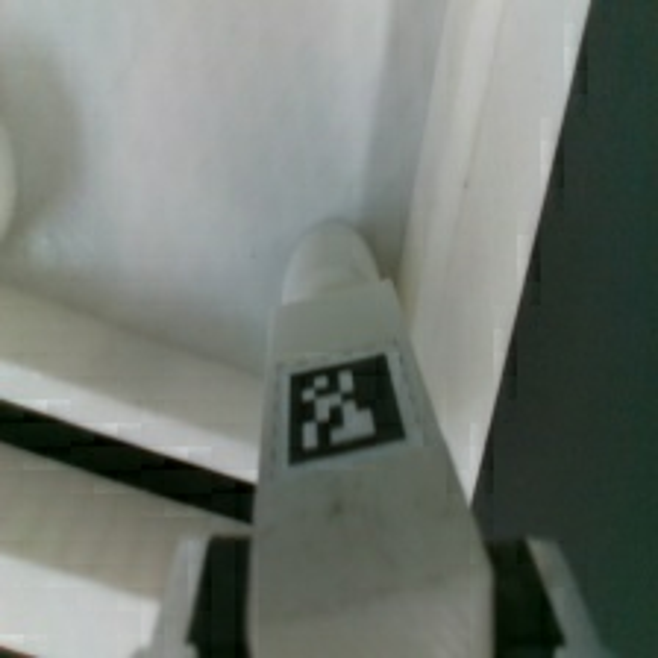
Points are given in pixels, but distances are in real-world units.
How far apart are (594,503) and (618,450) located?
0.56 inches

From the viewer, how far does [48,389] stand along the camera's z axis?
14.2 centimetres

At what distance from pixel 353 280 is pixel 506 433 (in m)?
0.079

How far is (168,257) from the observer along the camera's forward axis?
150 mm

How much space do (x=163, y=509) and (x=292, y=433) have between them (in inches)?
3.76

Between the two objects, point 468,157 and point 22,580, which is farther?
point 22,580

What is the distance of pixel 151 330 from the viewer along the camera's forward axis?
0.155 metres

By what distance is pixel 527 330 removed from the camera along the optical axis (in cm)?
16.2

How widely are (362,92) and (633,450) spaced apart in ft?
0.417

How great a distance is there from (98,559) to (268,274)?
7.3cm

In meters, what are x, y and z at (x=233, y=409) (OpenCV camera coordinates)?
(-0.033, 0.016, 0.150)

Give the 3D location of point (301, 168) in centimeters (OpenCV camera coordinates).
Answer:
(-1.0, -2.8, 14.6)

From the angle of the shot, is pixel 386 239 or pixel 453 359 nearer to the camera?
pixel 453 359

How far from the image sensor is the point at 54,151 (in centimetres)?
14.2

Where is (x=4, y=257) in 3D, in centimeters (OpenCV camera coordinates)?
(-10.5, -1.2, 14.8)

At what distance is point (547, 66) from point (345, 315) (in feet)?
0.204

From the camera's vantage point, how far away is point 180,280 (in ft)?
0.499

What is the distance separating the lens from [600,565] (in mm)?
185

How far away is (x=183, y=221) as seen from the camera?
14.8cm

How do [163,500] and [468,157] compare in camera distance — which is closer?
[468,157]

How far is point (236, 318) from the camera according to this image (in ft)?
0.510
